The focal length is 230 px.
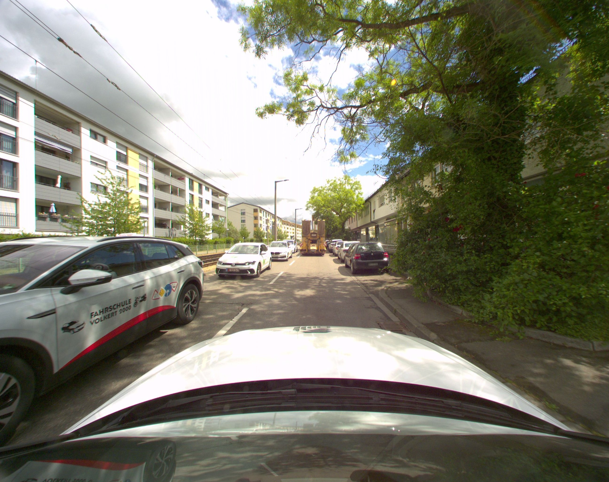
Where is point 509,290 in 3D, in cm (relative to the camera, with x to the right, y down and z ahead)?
(291, 72, 330)

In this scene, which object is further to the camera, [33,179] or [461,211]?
[33,179]

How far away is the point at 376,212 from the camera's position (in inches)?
1071

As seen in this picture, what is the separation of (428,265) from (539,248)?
5.99 feet

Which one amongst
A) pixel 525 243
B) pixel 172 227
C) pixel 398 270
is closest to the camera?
pixel 525 243

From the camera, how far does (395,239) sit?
5878 millimetres

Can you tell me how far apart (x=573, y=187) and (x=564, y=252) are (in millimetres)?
1255

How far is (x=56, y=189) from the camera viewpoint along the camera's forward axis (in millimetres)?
20296

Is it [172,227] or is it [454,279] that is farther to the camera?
[172,227]

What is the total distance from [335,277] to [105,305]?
8062mm

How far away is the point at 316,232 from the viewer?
3290 cm

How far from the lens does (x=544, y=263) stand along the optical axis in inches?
133

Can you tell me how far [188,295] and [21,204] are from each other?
80.9 feet

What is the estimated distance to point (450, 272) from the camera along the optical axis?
4756mm

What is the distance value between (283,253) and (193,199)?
33.6 m

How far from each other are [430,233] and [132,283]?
19.9ft

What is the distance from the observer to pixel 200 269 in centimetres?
471

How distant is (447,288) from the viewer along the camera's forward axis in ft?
16.4

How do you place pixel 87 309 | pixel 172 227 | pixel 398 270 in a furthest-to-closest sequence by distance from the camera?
pixel 172 227 → pixel 398 270 → pixel 87 309

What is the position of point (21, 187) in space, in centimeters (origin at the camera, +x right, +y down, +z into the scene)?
(-2246, -402, 1784)

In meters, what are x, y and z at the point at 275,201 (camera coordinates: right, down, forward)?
(-4.62, -5.20, 31.38)

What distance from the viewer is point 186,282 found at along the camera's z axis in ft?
14.0

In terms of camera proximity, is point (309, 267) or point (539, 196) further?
point (309, 267)
